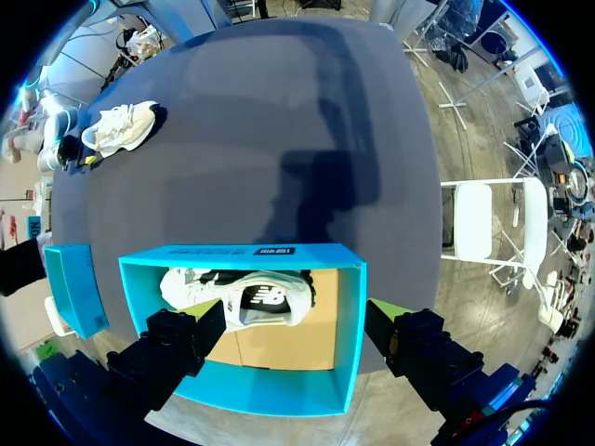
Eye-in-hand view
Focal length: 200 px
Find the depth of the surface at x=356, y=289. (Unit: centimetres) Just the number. 22.7
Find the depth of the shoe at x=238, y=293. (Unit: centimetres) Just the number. 25.2
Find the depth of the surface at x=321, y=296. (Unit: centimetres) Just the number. 35.2
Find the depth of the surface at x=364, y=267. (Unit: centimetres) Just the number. 21.0
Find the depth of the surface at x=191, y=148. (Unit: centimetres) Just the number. 34.7
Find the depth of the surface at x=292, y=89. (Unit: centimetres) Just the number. 33.4
